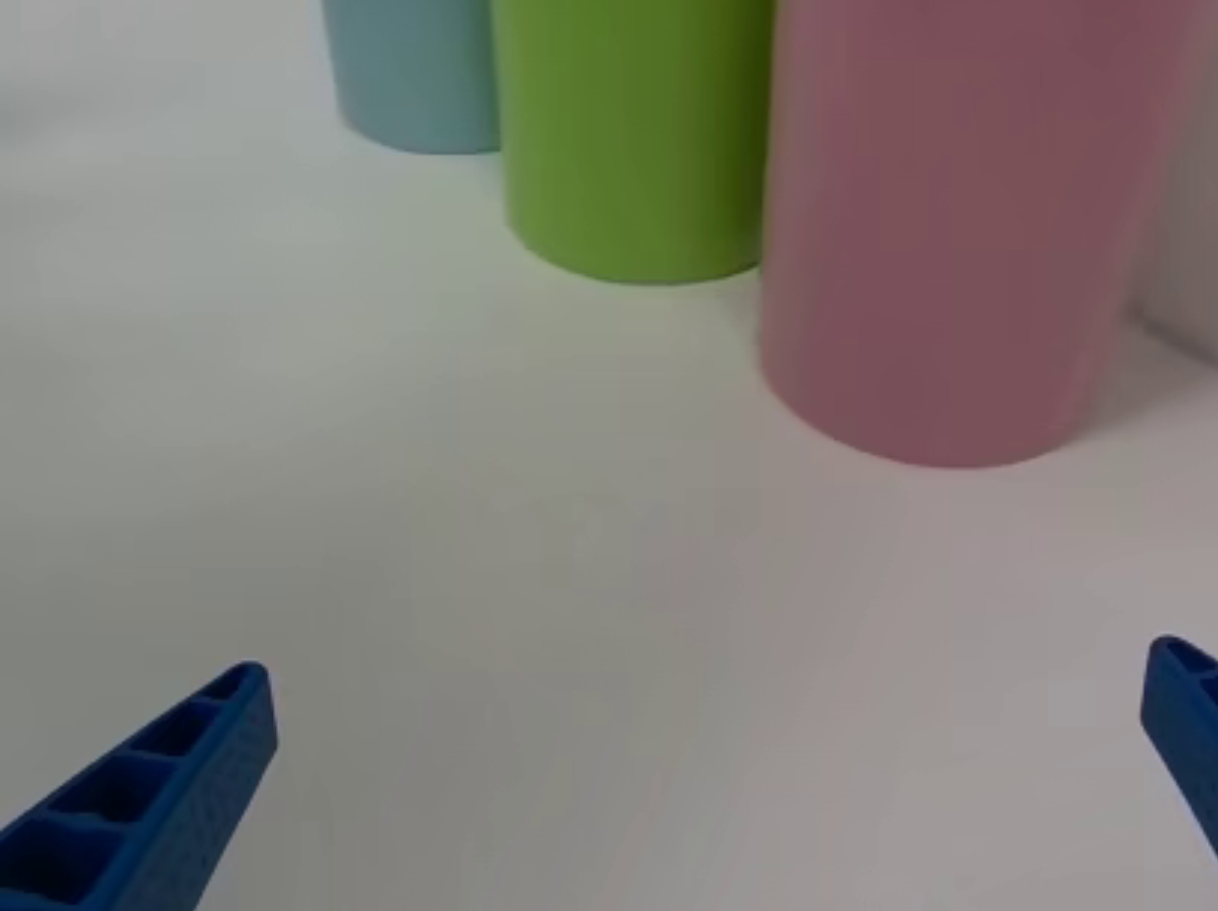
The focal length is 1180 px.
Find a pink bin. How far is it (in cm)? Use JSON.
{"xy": [984, 69], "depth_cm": 36.8}
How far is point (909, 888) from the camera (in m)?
0.318
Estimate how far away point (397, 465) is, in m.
0.448
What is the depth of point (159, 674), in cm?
36.4
